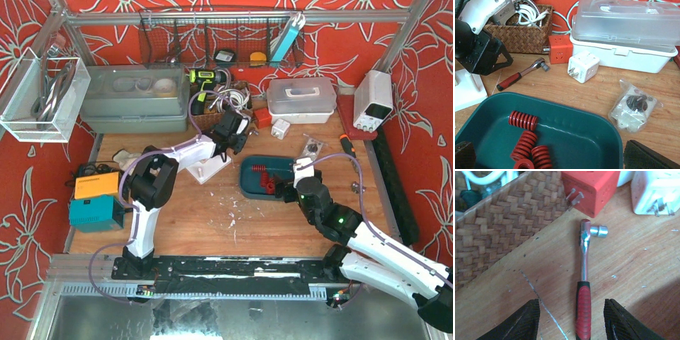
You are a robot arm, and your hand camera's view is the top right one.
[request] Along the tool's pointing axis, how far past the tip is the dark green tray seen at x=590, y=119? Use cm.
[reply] approx. 15.6 centimetres
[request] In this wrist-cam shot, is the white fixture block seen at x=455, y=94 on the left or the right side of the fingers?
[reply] left
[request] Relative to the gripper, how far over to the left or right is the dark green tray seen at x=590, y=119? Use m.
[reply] right by 0.070 metres
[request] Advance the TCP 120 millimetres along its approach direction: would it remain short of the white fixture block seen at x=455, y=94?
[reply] yes
